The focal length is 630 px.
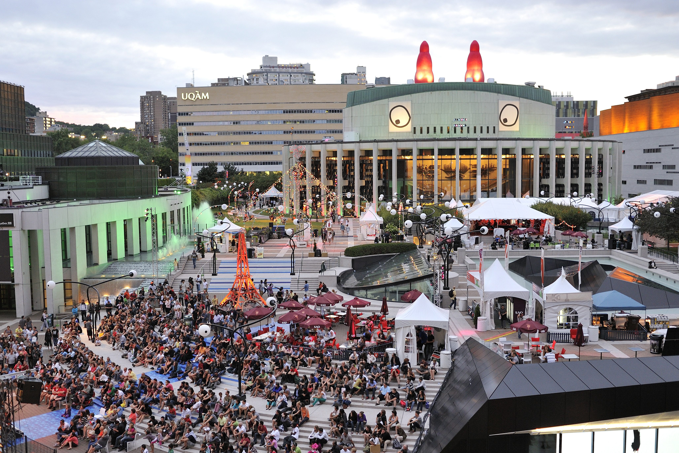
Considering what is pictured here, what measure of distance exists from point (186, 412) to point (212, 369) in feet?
13.6

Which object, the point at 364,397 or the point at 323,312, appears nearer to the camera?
the point at 364,397

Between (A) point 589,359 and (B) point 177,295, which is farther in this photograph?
(B) point 177,295

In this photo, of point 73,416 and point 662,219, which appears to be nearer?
point 73,416

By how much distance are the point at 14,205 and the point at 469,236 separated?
35535mm

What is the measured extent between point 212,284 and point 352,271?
9.89 meters

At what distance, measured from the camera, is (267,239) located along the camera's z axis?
195ft

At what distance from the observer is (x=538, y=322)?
2950cm

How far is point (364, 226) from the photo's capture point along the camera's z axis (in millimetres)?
58656

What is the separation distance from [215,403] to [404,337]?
27.0 ft

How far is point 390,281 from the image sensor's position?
37.4 metres

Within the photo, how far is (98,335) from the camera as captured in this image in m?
32.4

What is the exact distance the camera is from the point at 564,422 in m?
13.9

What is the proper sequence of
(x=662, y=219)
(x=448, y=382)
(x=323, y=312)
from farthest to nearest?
(x=662, y=219)
(x=323, y=312)
(x=448, y=382)

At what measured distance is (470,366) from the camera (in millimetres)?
17609

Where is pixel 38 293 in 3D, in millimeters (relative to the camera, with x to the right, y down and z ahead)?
(-20354, 4544, 42625)

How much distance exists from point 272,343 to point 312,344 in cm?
183

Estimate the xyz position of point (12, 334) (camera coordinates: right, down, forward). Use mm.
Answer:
(-16635, 5469, 32094)

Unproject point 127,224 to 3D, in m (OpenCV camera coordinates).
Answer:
(-18.59, -0.20, 55.38)

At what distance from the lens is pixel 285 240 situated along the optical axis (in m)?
59.1

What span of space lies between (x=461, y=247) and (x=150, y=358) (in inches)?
1130

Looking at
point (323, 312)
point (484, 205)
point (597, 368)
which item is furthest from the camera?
point (484, 205)

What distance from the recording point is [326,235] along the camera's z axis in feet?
185
